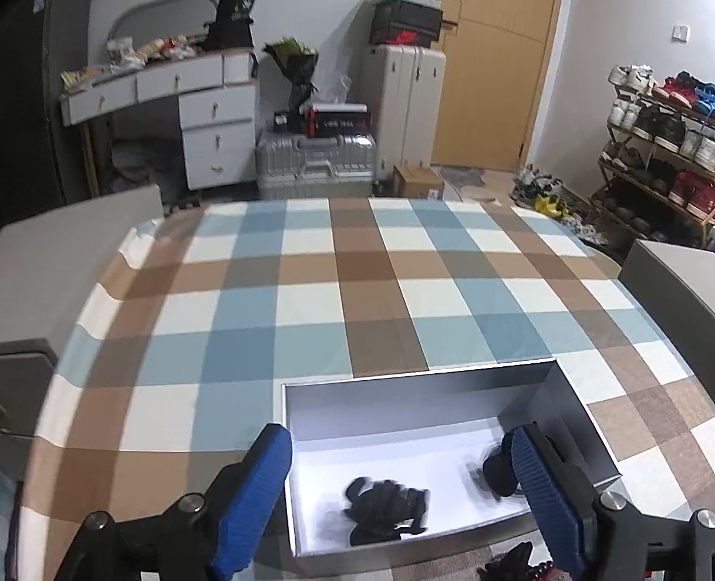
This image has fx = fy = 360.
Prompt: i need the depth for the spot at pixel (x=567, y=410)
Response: About 0.199 meters

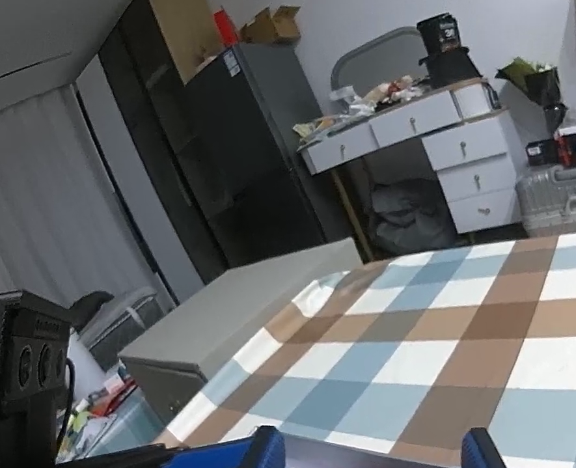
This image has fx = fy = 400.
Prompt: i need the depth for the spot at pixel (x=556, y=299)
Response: About 0.304 meters

